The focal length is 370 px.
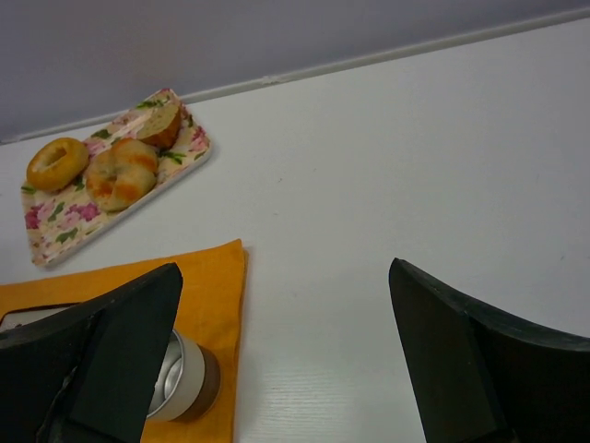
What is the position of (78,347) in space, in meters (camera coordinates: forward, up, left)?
(0.083, -0.028, 0.050)

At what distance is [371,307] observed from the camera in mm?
339

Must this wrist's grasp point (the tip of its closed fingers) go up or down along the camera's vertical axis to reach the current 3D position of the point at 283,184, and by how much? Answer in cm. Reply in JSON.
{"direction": "up", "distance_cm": 6.9}

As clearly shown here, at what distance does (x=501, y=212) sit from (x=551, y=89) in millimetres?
184

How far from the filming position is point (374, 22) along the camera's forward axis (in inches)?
20.29

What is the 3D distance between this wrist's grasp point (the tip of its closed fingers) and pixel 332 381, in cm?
20.6

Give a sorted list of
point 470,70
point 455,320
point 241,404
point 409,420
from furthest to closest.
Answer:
1. point 470,70
2. point 241,404
3. point 409,420
4. point 455,320

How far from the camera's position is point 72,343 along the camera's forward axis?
8.1cm

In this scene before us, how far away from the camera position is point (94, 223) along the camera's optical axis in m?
0.510

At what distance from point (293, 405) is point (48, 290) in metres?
0.360

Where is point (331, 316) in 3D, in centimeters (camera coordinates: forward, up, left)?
(34.6, -8.7, -3.3)

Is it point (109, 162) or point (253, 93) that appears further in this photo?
point (253, 93)

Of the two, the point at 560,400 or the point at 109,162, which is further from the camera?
the point at 109,162

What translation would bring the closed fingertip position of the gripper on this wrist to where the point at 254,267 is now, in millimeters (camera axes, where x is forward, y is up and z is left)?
(251, -28, 41)

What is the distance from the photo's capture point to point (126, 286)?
0.116 meters

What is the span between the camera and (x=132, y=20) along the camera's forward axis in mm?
529

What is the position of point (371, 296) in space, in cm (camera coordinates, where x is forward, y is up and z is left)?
(34.5, -6.9, -7.0)

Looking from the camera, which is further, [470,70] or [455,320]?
[470,70]

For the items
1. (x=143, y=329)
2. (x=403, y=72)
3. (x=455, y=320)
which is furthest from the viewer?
(x=403, y=72)

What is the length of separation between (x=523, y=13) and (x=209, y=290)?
1.800 feet

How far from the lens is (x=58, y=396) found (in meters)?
0.076

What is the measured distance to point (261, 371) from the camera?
1.106 ft

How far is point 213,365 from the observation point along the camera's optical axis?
33.0cm

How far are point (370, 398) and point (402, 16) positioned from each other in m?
0.489

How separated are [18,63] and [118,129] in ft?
0.627

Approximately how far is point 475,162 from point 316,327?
0.799ft

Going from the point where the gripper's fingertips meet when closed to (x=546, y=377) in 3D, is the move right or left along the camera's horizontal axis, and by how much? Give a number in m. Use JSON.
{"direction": "right", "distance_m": 0.042}
